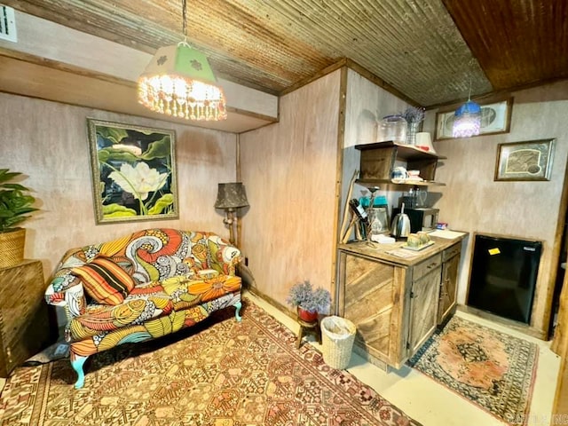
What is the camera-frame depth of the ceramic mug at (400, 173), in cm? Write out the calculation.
Edges: (392, 173), (407, 173)
Actual span parallel to the image plane ≈ 14.1 cm
Apparent span = 407 - 392 = 15 px
Focal length ≈ 220 px
Distance from the camera = focal length × actual span / apparent span = 220 × 14.1 / 15 = 206.8 cm
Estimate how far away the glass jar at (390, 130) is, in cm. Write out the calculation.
Edges: (377, 128), (407, 128)
Actual span parallel to the image plane ≈ 28.9 cm
Apparent span = 407 - 377 = 30 px
Distance from the camera = focal length × actual span / apparent span = 220 × 28.9 / 30 = 211.9 cm
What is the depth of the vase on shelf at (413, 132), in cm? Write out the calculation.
Edges: (415, 121), (409, 144)
Actual span parallel to the image plane ≈ 24.2 cm
Apparent span = √((415 - 409)² + (144 - 121)²) = 24 px
Distance from the camera = focal length × actual span / apparent span = 220 × 24.2 / 24 = 221.8 cm
